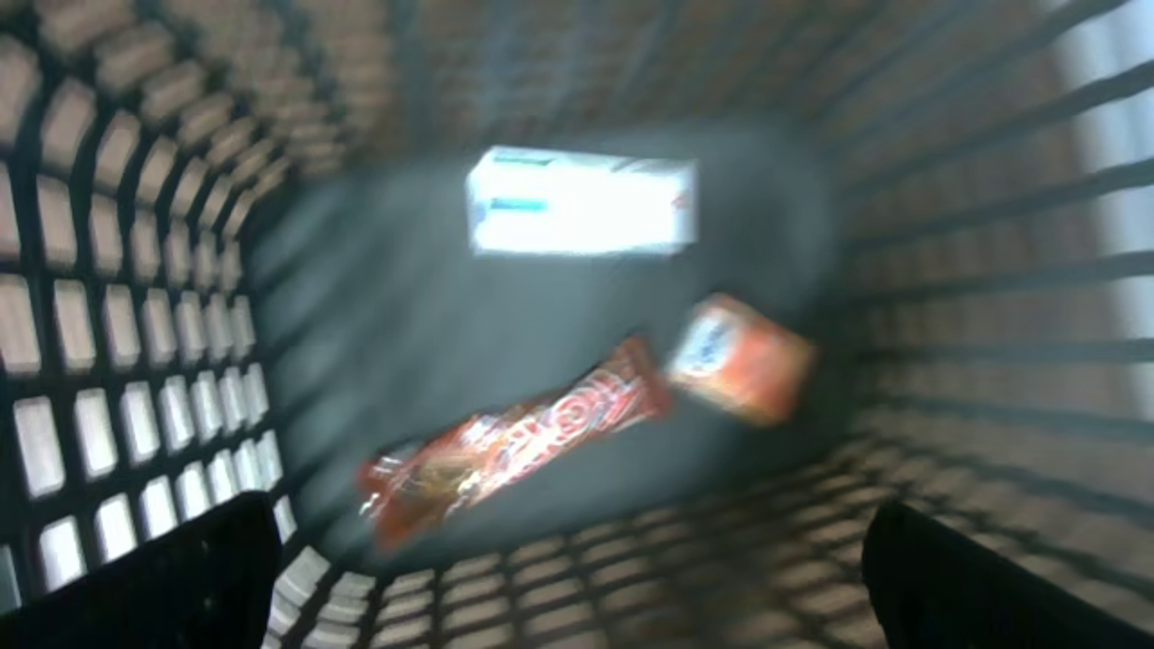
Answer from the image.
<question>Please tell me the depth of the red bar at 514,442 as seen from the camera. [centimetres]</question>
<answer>33.2 cm</answer>
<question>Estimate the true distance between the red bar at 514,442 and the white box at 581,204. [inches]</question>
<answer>5.7 in</answer>
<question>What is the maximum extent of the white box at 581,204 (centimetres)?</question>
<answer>14.3 cm</answer>
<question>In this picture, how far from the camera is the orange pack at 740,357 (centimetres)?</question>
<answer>35.8 cm</answer>
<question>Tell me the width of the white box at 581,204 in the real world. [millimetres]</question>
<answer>63 mm</answer>
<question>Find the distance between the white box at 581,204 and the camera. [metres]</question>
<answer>0.352 m</answer>
